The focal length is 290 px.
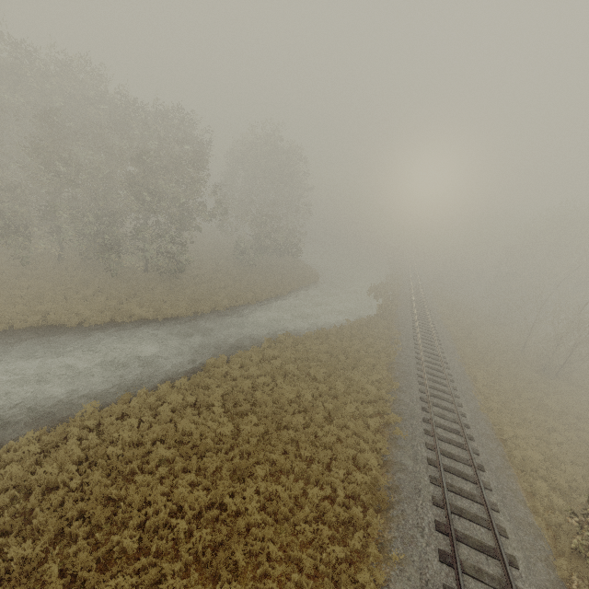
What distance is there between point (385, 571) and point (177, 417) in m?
9.11

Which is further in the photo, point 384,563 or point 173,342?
point 173,342

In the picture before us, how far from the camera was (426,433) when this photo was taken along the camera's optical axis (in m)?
14.5

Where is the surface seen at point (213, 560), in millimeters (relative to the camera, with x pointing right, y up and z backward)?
(-2217, -7252, -8016)

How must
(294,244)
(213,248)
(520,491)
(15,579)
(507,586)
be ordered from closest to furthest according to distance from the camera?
(15,579) < (507,586) < (520,491) < (294,244) < (213,248)

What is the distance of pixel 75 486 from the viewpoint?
9.13 metres

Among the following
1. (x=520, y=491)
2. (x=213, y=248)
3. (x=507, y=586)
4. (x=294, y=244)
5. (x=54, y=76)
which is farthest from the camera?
(x=213, y=248)

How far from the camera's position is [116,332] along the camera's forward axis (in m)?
18.5

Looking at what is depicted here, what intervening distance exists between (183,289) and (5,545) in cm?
2076

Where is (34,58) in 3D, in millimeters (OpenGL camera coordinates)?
(-17739, 16106, -20094)

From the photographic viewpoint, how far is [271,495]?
414 inches

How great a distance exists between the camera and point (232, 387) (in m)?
15.6

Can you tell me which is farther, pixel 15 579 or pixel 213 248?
pixel 213 248

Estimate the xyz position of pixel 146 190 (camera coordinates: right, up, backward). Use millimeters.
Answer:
(-11113, 7789, -22156)

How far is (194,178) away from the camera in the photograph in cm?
2355

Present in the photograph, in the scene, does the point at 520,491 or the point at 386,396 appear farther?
the point at 386,396

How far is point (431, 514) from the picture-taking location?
10.4 m

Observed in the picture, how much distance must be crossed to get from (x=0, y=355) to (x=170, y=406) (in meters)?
9.31

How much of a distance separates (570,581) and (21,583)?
52.6 ft

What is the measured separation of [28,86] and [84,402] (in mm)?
23869
